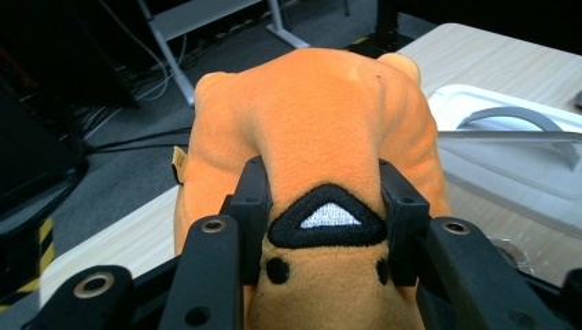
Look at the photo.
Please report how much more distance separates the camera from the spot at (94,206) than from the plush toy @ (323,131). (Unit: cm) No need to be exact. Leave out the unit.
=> 122
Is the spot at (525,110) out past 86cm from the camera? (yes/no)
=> no
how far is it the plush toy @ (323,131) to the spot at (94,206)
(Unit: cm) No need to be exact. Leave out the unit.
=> 152
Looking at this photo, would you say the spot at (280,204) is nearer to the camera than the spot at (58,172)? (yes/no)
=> yes
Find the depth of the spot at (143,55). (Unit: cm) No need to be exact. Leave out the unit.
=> 189
